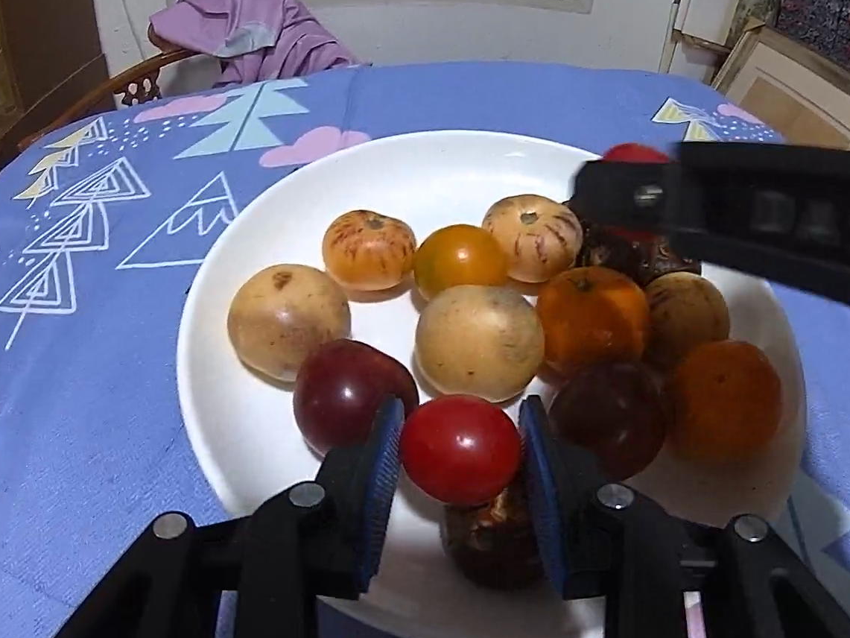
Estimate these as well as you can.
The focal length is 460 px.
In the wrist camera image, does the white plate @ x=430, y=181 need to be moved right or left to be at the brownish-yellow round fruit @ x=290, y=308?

Left

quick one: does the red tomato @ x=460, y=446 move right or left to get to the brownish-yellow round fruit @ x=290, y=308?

Left

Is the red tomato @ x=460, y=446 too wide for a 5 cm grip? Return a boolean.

False

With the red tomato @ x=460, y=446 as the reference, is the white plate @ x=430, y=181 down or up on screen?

Up

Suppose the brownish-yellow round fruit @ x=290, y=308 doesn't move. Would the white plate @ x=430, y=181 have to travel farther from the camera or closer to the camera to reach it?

Closer

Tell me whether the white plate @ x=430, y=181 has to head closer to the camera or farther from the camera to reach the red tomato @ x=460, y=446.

Closer

